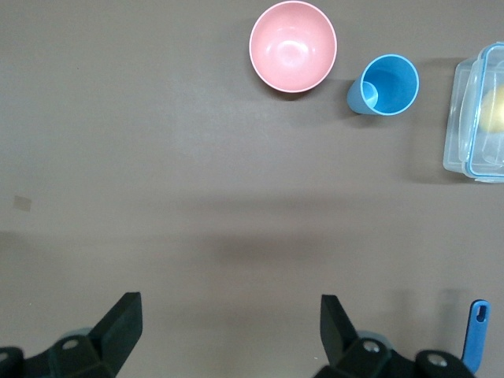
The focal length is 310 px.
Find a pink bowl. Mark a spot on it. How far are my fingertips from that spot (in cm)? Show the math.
Where the fingertips would meet: at (233, 301), depth: about 16.4 cm
Pink bowl: at (293, 43), depth: about 50.0 cm
Forward = object depth - fingertip depth = 50.0 - 16.4 = 33.6 cm
Right of the fingertips: about 7.6 cm
Down from the fingertips: about -30.2 cm
Total distance = sqrt(forward^2 + right^2 + down^2) = sqrt(33.6^2 + 7.6^2 + (-30.2)^2) = 45.8 cm
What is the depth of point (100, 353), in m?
0.112
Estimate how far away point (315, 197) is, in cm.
55.2
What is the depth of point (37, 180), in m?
0.541
